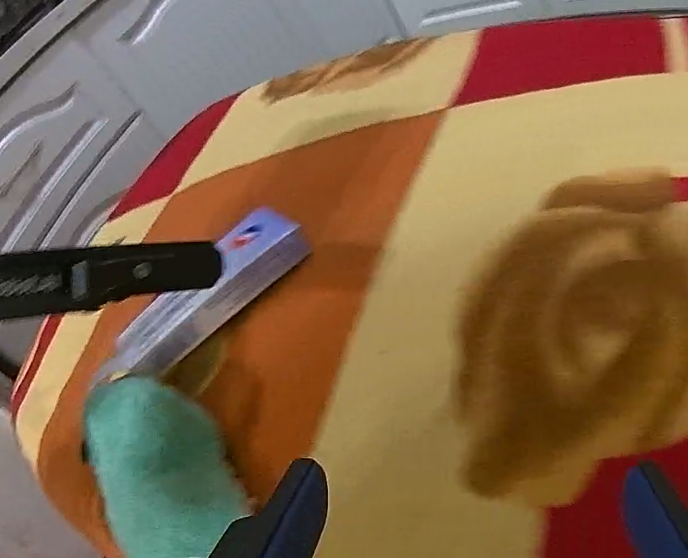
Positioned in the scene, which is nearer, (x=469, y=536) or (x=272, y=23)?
(x=469, y=536)

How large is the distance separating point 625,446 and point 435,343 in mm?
81

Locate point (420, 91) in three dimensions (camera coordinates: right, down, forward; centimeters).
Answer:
(4.4, -12.2, 31.8)

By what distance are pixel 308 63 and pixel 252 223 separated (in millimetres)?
1050

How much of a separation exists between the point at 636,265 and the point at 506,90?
15.1cm

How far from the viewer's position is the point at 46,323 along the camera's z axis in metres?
0.44

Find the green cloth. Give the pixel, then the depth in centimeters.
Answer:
(160, 480), 17.3 centimeters

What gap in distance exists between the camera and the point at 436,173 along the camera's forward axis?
0.25 m

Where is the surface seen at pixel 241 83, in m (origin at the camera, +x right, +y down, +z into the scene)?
(-0.231, -0.411, 1.038)

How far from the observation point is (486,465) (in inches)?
5.86

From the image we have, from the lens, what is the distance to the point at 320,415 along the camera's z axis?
197mm

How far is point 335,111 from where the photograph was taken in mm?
360

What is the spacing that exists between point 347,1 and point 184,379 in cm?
132.3

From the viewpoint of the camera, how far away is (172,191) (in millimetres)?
441

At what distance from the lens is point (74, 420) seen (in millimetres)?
305

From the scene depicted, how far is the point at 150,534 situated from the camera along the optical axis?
0.16 m

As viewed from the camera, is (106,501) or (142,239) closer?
(106,501)

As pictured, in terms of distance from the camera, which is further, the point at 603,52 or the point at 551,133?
the point at 603,52
